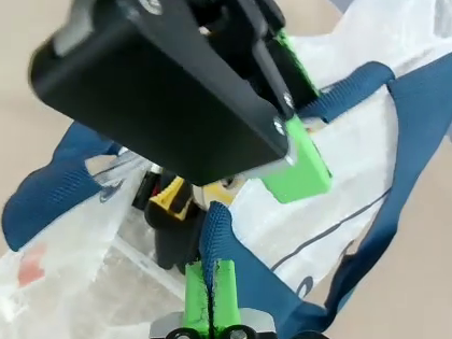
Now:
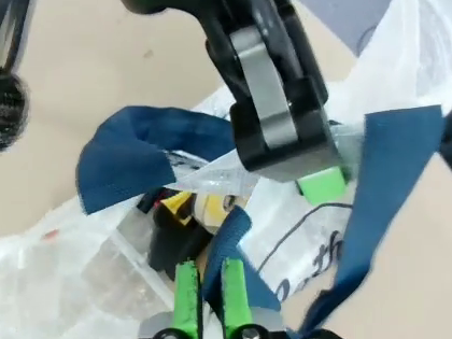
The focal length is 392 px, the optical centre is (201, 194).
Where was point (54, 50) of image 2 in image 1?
[38, 22]
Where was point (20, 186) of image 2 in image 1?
[3, 164]
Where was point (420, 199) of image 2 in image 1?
[425, 181]
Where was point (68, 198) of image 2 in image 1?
hidden
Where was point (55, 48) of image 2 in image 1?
[39, 21]
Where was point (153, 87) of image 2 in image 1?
hidden
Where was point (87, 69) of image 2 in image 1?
hidden
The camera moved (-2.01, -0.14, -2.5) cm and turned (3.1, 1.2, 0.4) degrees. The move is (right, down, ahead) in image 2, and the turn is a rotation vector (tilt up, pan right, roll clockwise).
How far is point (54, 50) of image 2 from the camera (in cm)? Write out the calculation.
Same point in image 1: (38, 22)
Lens distortion: too large to triangulate
Depth ~ 41.3 cm
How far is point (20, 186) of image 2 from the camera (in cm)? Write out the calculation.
Same point in image 1: (3, 164)
Lens distortion: too large to triangulate
Depth ~ 40.4 cm
